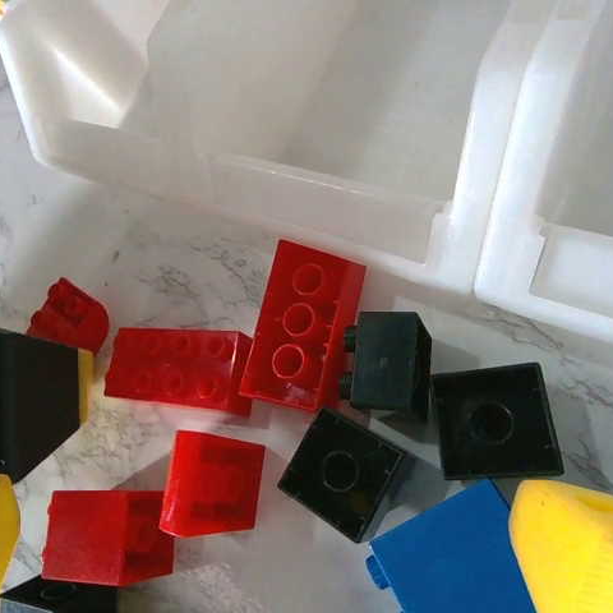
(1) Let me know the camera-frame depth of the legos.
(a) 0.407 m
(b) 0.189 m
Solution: b
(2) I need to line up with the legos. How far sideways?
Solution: Right by 0.013 m
